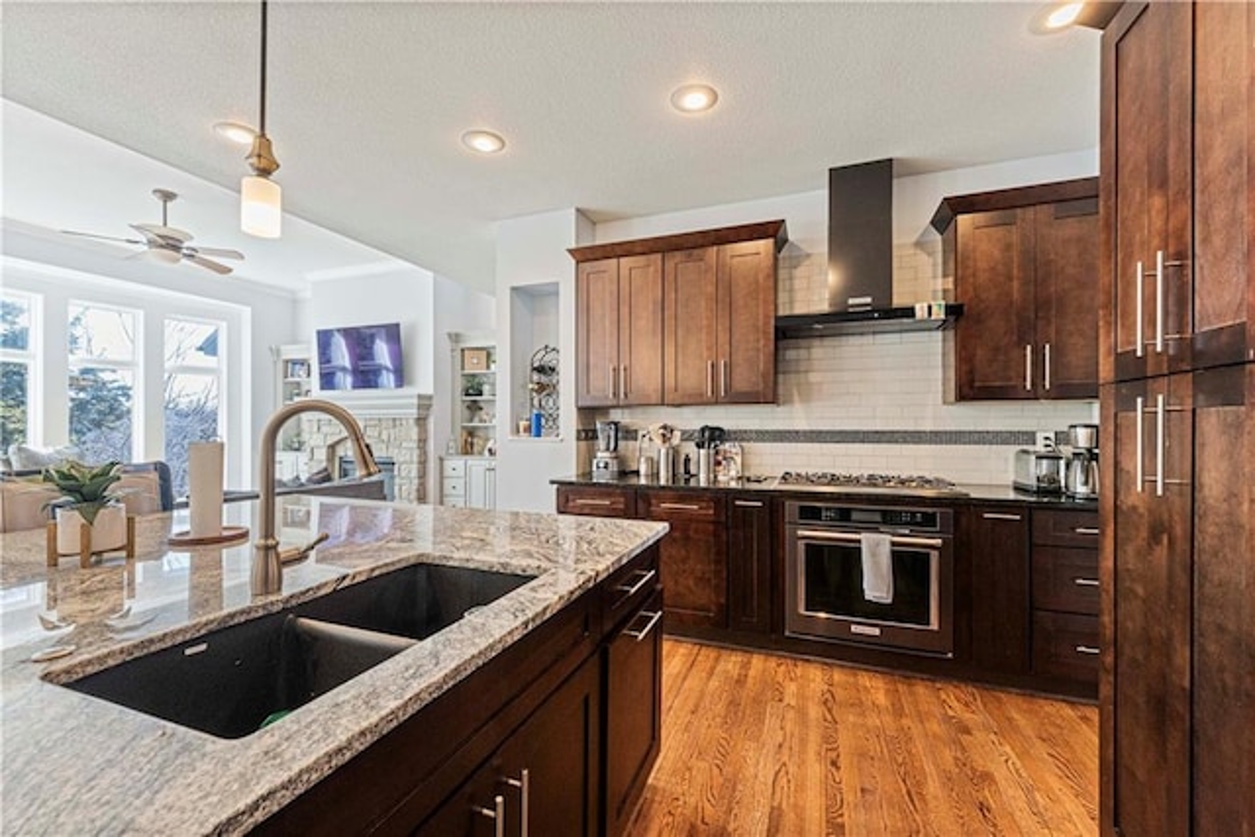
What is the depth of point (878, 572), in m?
2.766
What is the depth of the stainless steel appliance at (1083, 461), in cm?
265.7
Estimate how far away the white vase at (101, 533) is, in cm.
140.5
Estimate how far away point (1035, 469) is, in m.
2.822
